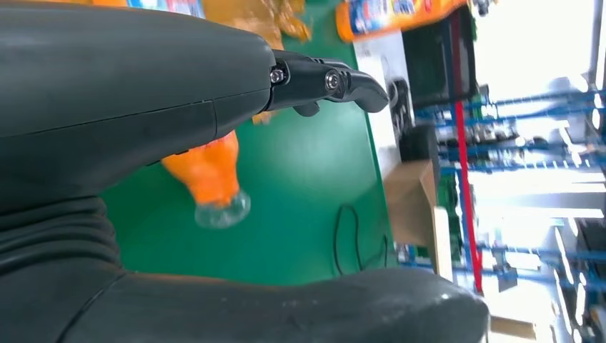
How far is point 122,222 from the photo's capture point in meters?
0.275

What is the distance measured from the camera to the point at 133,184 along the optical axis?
0.288 meters

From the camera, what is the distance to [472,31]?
152.5 cm
